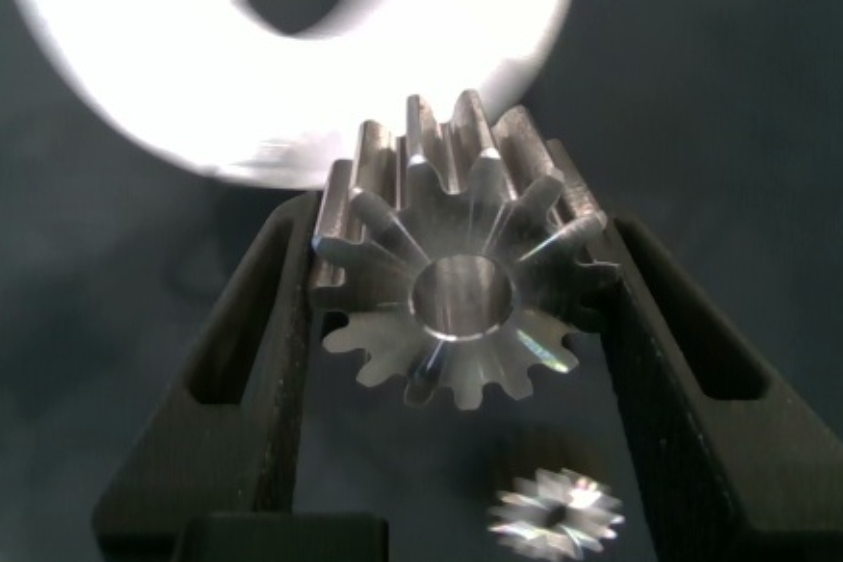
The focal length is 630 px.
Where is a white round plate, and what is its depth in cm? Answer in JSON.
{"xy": [151, 68], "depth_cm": 17.8}
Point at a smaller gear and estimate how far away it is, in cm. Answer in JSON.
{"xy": [462, 289], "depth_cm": 10.4}
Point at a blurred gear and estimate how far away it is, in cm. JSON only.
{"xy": [557, 509], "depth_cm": 21.7}
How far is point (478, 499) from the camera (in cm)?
24.6
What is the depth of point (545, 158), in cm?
9.8
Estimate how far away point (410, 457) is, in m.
0.237
